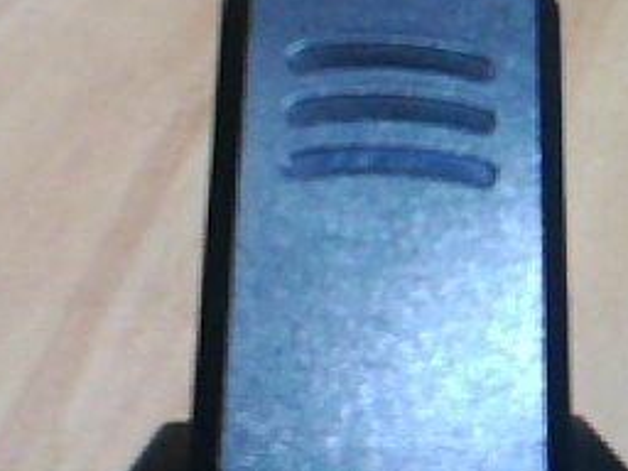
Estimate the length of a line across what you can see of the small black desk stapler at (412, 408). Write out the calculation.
Physical size: about 2.9 cm
Edges: (198, 391), (555, 420)
Size in the image = sqrt((555 - 198)^2 + (420 - 391)^2) = 358 px
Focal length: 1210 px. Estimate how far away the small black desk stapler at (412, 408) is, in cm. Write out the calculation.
Depth = focal length * physical size / size in the image = 1210 * 2.9 / 358 = 9.8 cm
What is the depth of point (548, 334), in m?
0.10
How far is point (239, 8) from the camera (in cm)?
11.8
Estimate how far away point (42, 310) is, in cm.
31.7
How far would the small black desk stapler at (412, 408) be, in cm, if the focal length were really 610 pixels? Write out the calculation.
Depth = focal length * physical size / size in the image = 610 * 2.9 / 358 = 4.9 cm
